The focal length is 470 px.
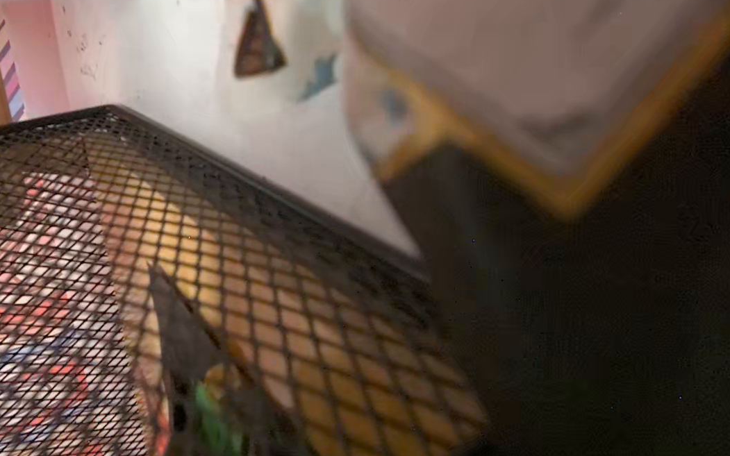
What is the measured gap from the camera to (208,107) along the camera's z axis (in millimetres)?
108

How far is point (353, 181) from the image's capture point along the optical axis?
7.8cm

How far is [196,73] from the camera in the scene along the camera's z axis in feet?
0.35

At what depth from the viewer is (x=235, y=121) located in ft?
0.33

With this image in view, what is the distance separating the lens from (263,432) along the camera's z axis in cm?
8.4
